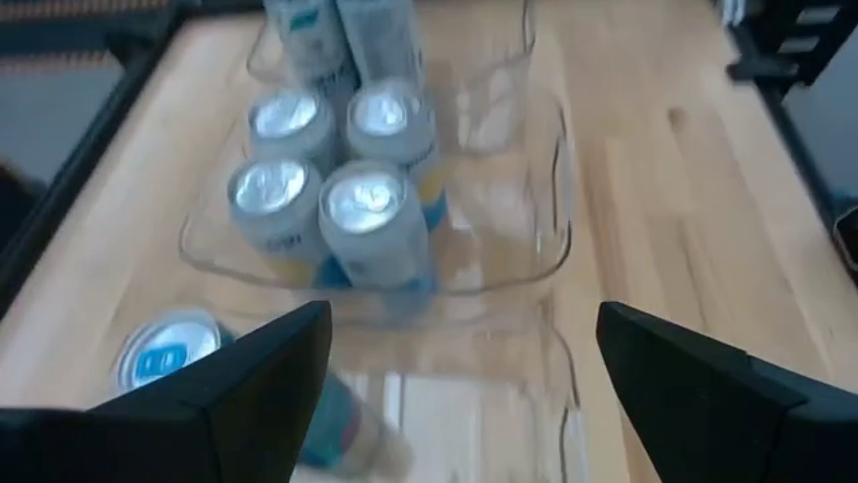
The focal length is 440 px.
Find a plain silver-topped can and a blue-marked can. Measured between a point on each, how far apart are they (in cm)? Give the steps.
Plain silver-topped can: pixel (290, 118), depth ~ 31.3 cm
Blue-marked can: pixel (392, 132), depth ~ 29.3 cm
Gap across the image ~ 7.7 cm
Depth gap = 31.3 - 29.3 = 2.0 cm
Total distance = sqrt(gap across the image**2 + depth gap**2) = sqrt(7.7**2 + 2.0**2) = 8.0 cm
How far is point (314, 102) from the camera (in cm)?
32.0
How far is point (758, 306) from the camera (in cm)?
32.2
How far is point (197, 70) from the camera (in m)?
0.58
